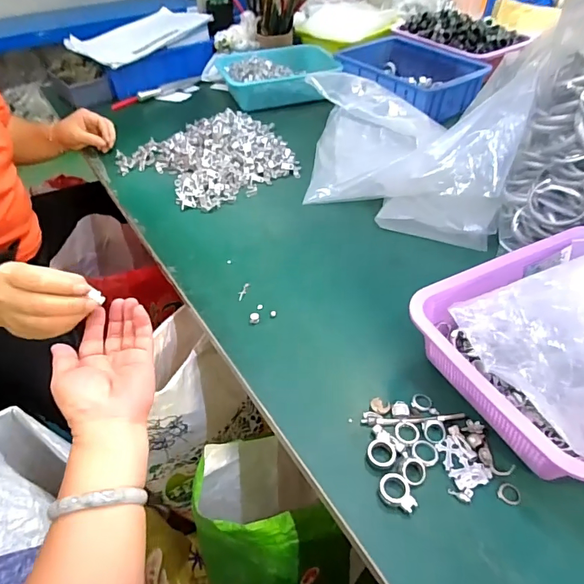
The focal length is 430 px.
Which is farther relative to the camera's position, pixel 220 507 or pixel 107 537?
pixel 220 507

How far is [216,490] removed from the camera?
0.553 metres

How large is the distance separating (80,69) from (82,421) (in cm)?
96.4

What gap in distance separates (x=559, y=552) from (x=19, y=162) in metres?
1.023

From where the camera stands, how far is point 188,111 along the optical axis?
104.4 centimetres

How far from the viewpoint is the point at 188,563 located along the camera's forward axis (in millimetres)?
746

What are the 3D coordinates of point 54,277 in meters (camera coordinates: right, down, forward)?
(-0.212, -0.012, 0.384)

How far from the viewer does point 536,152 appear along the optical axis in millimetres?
578

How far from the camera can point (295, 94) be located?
37.59 inches

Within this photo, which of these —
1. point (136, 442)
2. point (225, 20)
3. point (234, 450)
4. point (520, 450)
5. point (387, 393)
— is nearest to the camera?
point (136, 442)

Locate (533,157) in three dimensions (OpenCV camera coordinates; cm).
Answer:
(31.9, -17.7, 57.9)

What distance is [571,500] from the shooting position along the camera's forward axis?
37.3 centimetres

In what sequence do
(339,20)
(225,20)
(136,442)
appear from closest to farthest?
(136,442)
(225,20)
(339,20)

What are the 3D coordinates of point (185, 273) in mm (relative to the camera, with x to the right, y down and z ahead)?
(-147, -26, 594)

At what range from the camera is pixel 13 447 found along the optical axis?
0.670 meters

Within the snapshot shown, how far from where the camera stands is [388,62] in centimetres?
107.6

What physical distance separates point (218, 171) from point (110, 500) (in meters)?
0.567

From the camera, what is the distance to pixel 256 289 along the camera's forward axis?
569 millimetres

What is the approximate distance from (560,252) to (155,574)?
74.7 cm

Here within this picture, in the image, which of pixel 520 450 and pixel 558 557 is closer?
pixel 558 557

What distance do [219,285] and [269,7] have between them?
0.821 metres

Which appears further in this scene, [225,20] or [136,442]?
[225,20]

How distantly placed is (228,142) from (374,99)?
0.858 ft
